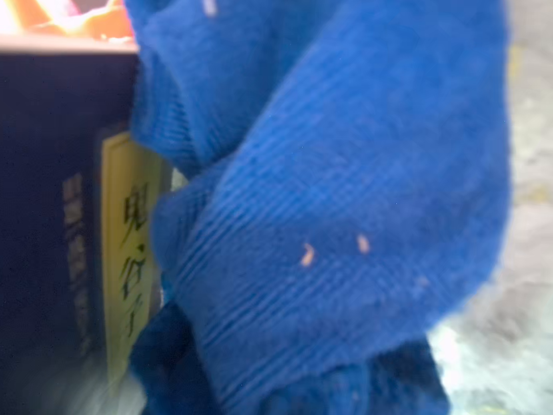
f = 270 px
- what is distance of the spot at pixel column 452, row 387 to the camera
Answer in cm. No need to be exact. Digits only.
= 9
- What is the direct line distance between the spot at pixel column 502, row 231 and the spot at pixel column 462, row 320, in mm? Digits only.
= 30
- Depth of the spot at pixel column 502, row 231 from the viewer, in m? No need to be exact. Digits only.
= 0.07
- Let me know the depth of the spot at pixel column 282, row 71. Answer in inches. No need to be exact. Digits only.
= 2
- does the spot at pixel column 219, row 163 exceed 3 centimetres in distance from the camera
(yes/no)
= yes
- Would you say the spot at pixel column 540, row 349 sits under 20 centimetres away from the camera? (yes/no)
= yes
